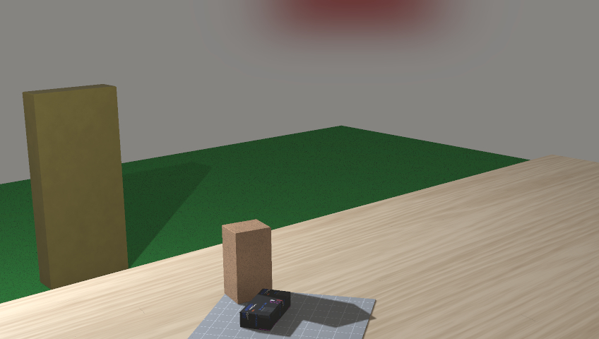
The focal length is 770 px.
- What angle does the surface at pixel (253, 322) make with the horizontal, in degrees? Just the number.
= 90
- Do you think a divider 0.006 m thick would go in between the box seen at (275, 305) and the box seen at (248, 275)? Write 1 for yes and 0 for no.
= 1
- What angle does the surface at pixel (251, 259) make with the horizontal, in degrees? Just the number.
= 90
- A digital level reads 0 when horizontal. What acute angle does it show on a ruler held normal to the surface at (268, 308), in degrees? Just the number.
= 89
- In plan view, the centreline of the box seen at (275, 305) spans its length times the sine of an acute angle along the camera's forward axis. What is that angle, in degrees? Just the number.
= 72
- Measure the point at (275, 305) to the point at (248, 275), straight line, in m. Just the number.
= 0.079
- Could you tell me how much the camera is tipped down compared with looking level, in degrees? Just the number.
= 13
